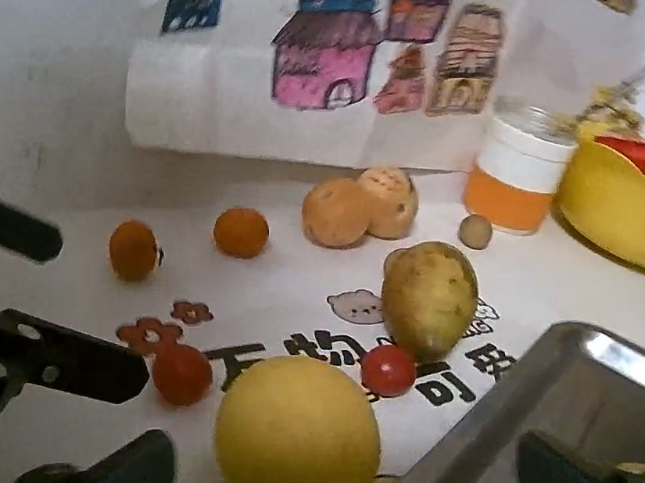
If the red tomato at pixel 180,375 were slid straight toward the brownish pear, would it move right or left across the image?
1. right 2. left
1

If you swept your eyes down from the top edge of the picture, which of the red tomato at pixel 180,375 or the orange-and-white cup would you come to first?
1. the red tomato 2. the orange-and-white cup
2

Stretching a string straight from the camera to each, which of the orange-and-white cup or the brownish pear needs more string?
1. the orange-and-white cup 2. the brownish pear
1

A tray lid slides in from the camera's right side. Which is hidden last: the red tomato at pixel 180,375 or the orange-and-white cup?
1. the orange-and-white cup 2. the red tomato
2

